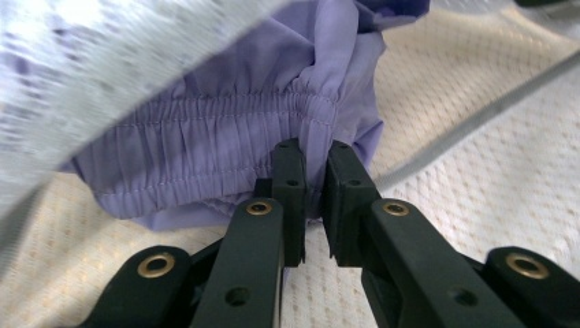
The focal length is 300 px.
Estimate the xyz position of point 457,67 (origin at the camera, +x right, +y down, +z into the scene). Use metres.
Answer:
(0.116, -0.067, 0.205)

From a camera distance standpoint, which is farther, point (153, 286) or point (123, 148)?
point (123, 148)

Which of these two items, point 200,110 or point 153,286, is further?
point 200,110

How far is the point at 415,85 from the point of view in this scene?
0.654 ft

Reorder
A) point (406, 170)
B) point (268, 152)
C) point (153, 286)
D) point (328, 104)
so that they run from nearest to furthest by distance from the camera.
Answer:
point (153, 286)
point (328, 104)
point (268, 152)
point (406, 170)

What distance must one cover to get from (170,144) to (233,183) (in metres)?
0.03

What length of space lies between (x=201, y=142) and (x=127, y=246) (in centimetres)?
8.4

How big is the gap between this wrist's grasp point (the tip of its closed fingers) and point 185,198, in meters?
0.05

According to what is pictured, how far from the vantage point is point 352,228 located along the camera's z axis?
0.08 meters

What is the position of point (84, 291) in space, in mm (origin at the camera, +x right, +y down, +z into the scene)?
(-103, 64, 147)

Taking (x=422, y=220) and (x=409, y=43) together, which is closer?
(x=422, y=220)

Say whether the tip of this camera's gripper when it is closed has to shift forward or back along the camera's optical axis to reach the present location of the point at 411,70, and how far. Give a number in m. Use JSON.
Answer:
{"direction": "forward", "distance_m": 0.093}

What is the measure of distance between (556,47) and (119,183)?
0.29 metres

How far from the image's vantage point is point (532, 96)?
0.19 m

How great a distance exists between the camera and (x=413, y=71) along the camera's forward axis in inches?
8.05

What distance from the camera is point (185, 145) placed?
111 millimetres

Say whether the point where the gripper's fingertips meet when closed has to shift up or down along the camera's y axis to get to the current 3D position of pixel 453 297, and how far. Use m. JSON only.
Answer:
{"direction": "down", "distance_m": 0.020}

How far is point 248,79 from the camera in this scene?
0.11 meters

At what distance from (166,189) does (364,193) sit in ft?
0.24

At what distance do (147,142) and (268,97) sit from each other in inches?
1.87

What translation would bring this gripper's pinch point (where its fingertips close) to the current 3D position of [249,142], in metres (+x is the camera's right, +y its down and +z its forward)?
(-0.026, -0.010, 0.006)

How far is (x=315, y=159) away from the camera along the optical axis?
0.10 metres

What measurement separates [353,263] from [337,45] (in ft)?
0.23

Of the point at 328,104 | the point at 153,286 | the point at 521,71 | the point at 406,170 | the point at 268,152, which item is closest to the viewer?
the point at 153,286

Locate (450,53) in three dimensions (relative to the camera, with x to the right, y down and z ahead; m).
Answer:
(0.115, -0.079, 0.211)

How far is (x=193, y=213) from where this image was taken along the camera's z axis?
0.470 ft

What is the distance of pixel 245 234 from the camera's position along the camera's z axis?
0.210 feet
